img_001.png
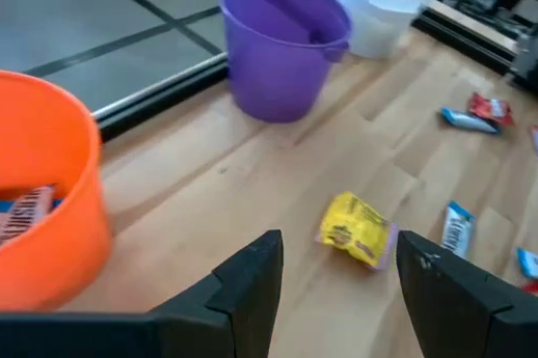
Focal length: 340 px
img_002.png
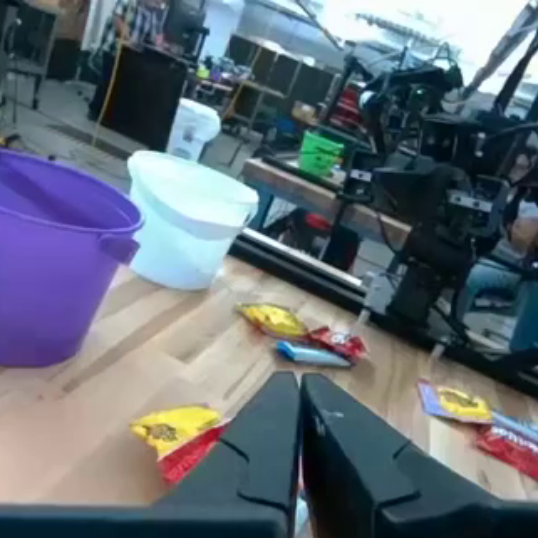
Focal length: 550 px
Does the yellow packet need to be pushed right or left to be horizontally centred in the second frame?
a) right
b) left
a

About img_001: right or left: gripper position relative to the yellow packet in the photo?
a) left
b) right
a

